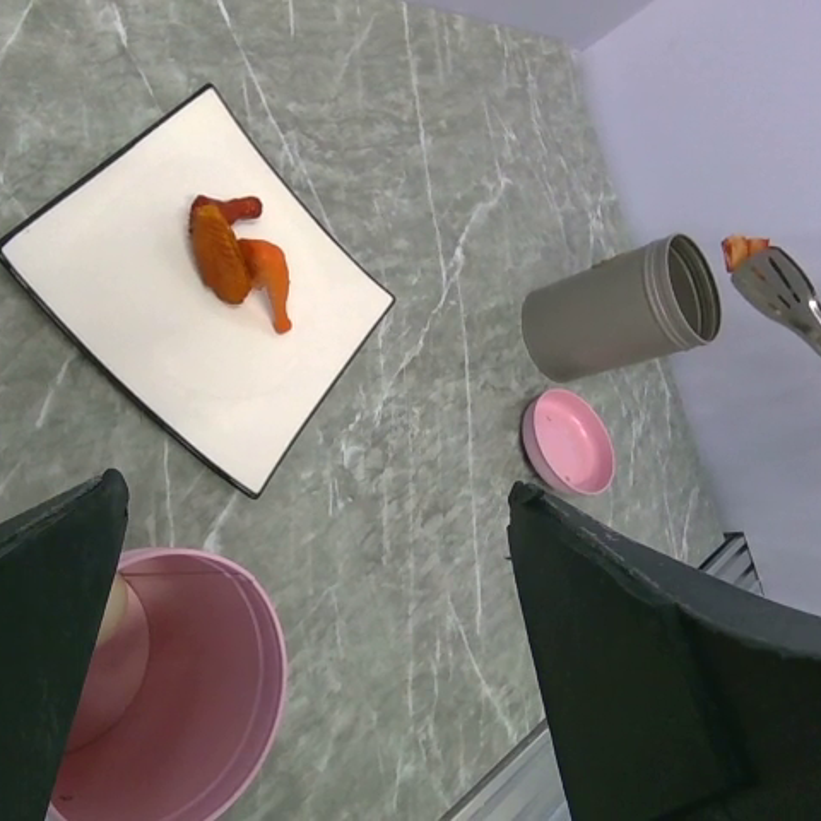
Q: How wide is the grey cup located at (645, 303), for grasping purposes?
(A) 102 mm (B) 185 mm
A: A
Q: Can you estimate how long the grey cup located at (645, 303) is?
(A) 331 mm (B) 58 mm (C) 104 mm (D) 185 mm
A: D
Q: What depth does the camera see the grey cup located at (645, 303) at?
(A) 304 mm (B) 594 mm
A: B
Q: Please tell me whether the white plate or the pink cup located at (182, 751) is farther from the camera.
(A) the pink cup (B) the white plate
A: B
Q: What's the minimum gripper opening that fits around the white plate?
(A) 98 mm (B) 145 mm (C) 215 mm (D) 317 mm
A: C
